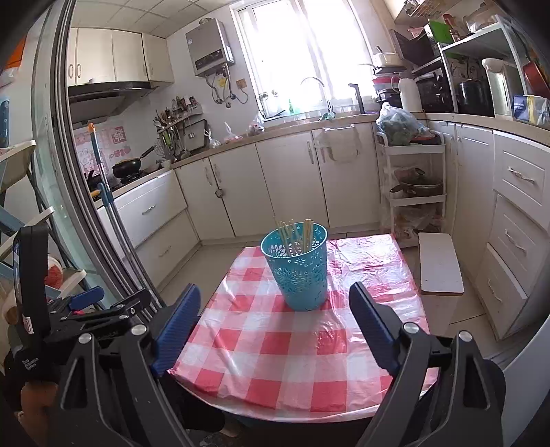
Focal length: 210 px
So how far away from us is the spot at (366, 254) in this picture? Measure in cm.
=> It's roughly 54.6 cm from the lens.
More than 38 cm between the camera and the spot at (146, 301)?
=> no
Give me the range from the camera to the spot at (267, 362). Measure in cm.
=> I'd estimate 33.8 cm.
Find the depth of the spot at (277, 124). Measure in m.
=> Somewhere near 1.693 m.
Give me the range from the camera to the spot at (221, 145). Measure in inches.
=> The camera is 52.8 in from the spot at (221, 145).
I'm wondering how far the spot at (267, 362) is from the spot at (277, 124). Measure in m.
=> approx 1.792 m
